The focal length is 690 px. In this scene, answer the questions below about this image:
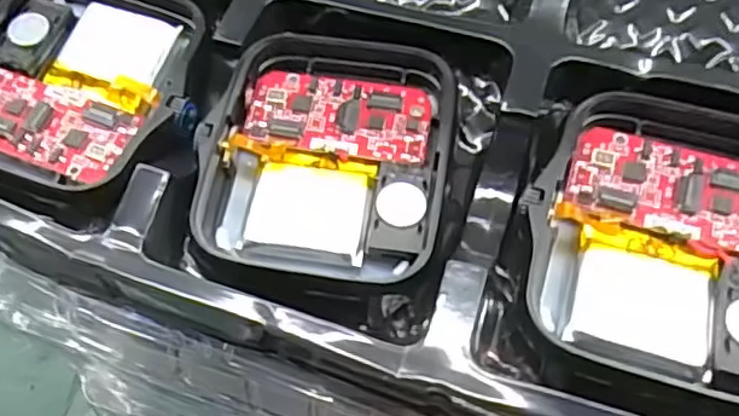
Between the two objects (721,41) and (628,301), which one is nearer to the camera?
(628,301)

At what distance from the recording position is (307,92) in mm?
115

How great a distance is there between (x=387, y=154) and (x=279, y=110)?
1.9 cm

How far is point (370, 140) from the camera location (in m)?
0.111

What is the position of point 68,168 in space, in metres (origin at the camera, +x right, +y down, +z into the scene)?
(-0.049, -0.006, 0.109)

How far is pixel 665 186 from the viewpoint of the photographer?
0.103 metres

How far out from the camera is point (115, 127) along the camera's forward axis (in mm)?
112

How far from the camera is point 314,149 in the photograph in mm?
111

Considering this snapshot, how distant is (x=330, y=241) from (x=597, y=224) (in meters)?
0.039

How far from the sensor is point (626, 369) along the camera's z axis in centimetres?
8.8

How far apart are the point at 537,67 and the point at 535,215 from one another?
28 millimetres

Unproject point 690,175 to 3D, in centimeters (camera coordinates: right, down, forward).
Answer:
(4.7, -0.5, 10.4)

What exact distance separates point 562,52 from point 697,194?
0.031 meters

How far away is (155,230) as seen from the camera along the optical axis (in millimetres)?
102

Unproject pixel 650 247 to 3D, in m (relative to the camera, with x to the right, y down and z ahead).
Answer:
(0.040, 0.006, 0.100)

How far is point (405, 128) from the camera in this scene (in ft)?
0.368

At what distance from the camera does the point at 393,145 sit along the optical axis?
0.363 ft

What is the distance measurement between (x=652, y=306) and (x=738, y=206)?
20mm
